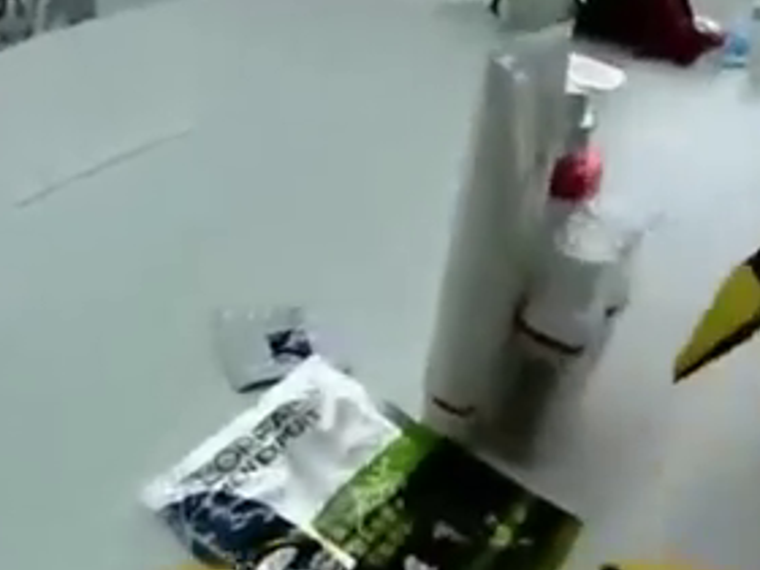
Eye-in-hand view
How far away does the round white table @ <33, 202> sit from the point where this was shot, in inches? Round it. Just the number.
15

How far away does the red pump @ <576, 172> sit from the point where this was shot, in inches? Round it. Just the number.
8

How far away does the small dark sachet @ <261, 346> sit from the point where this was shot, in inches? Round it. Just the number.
12

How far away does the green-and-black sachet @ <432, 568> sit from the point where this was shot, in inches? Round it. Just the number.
9

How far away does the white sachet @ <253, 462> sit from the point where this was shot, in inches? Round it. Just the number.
10

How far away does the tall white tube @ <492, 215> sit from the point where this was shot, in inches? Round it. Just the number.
7

